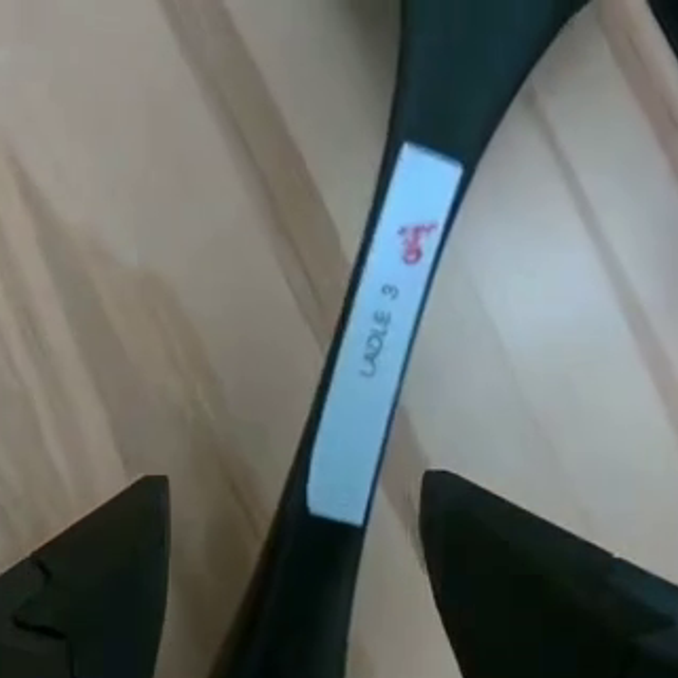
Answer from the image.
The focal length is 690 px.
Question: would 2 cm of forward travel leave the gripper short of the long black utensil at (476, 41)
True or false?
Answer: true

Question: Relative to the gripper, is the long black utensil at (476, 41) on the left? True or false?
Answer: false

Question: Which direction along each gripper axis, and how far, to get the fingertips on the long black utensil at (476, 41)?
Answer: right by 3.2 cm, up by 7.2 cm, forward by 4.2 cm

